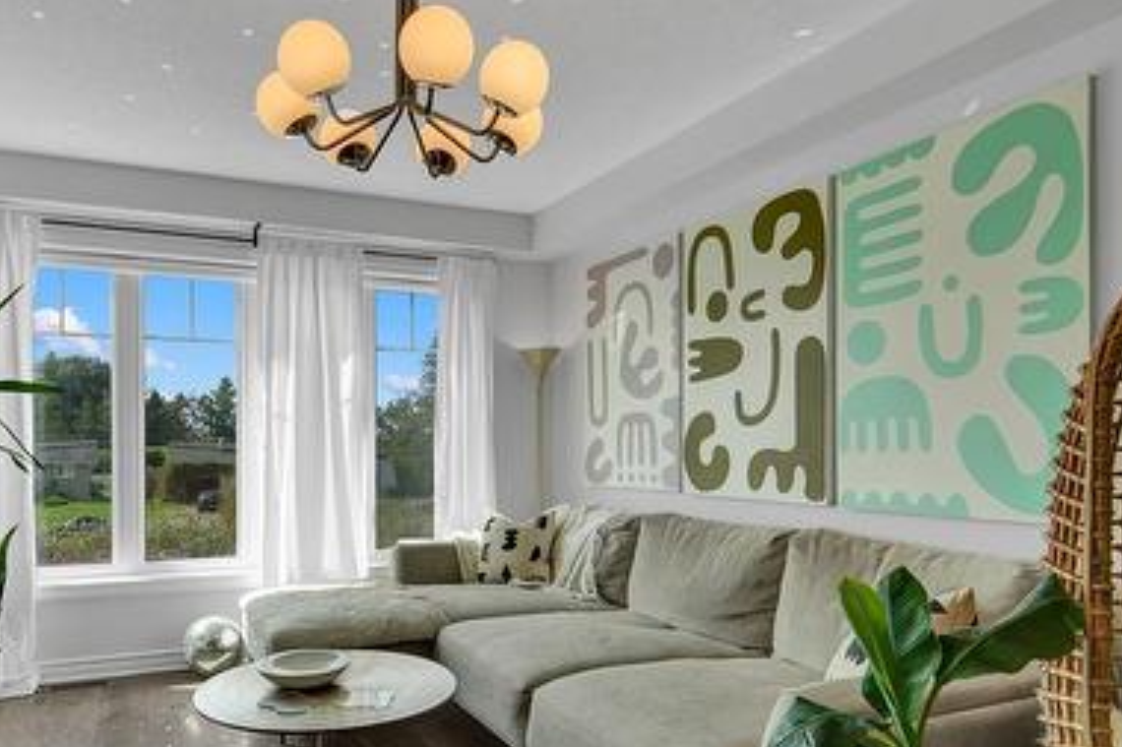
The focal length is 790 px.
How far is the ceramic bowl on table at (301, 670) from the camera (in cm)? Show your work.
Edge pixels: (255, 666), (347, 666)
Real span ≈ 29.9 cm
Span in pixels = 347 − 255 = 92 px
Depth = focal length × real span / span in pixels = 790 × 29.9 / 92 = 256.8 cm
